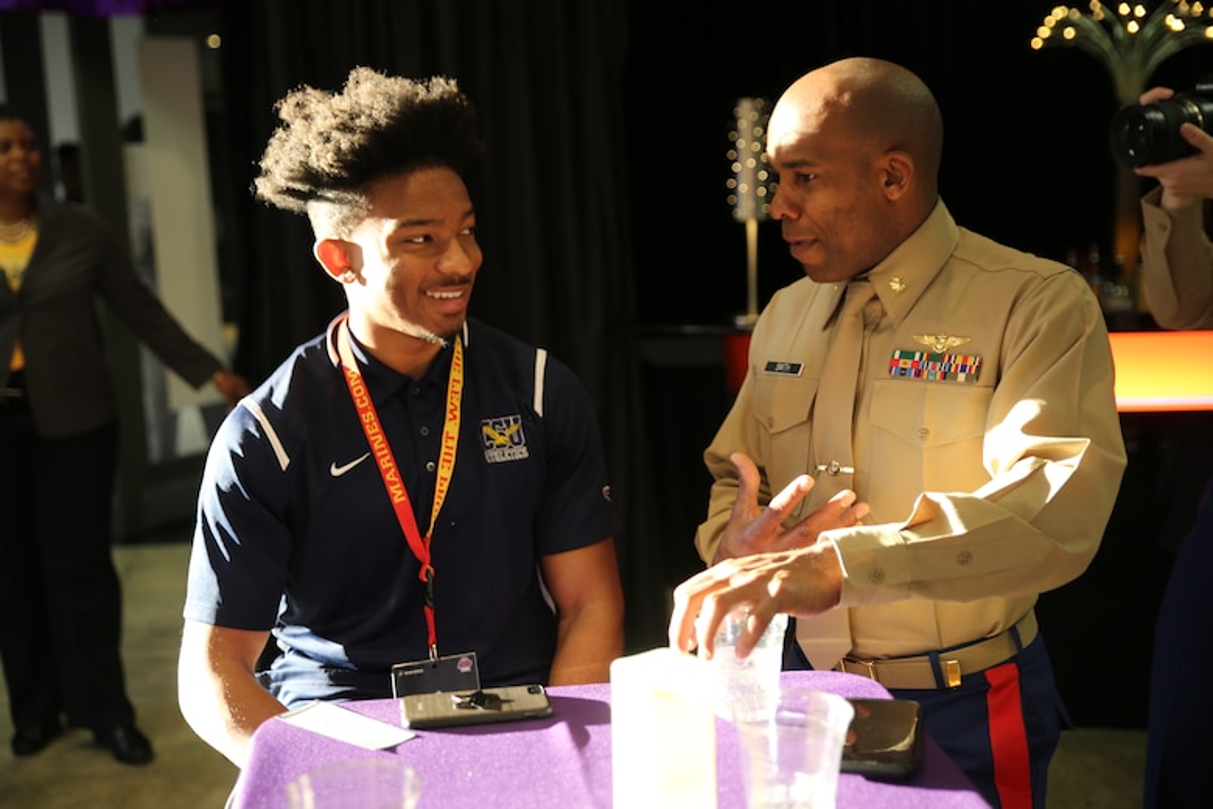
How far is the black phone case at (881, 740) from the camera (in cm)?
144.0
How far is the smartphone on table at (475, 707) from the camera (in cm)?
161.2
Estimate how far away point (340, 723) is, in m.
1.58
